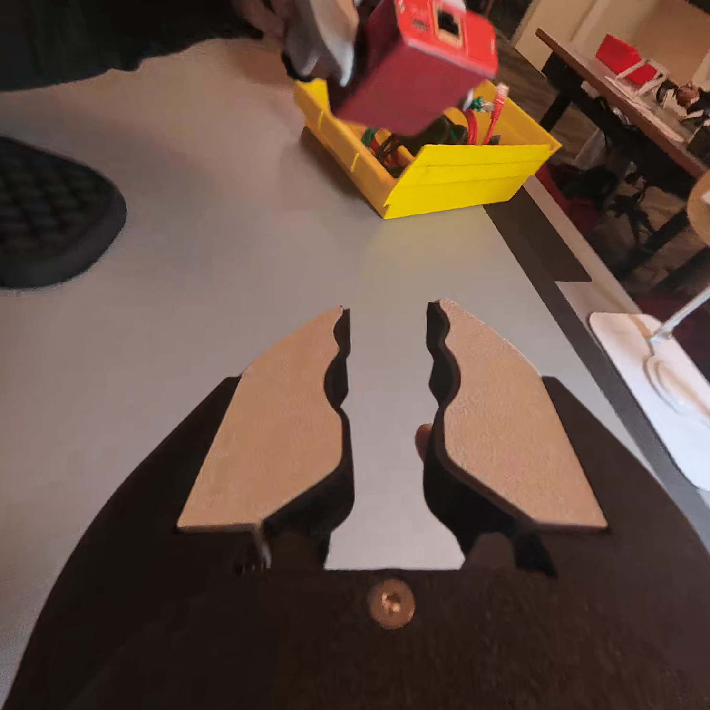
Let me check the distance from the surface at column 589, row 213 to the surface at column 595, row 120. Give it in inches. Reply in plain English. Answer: In the real scene, the surface at column 589, row 213 and the surface at column 595, row 120 are separated by 17.5 inches, point to point.
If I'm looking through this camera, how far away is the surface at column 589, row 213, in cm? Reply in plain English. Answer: Relative to the camera, the surface at column 589, row 213 sits at a depth of 187.0 centimeters.
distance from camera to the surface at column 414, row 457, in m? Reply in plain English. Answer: The surface at column 414, row 457 has a depth from the camera of 0.287 meters.
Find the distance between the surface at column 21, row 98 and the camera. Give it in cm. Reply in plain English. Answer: The camera sees the surface at column 21, row 98 at a depth of 36.0 centimeters.
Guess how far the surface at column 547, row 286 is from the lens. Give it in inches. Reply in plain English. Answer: The range from the camera to the surface at column 547, row 286 is 18.7 inches.
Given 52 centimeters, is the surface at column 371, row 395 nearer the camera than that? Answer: yes
